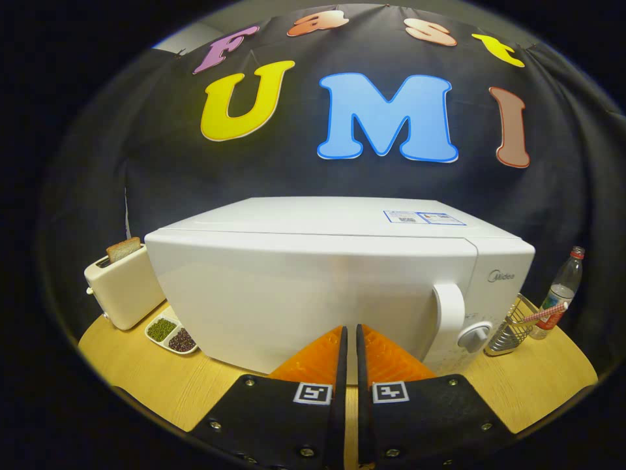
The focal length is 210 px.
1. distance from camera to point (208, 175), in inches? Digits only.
21.9
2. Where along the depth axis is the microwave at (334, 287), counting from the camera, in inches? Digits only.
5.7
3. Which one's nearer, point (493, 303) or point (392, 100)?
point (493, 303)
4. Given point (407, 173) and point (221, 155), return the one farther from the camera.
point (221, 155)
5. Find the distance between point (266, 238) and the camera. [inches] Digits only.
6.1
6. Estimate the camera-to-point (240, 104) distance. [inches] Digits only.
19.1
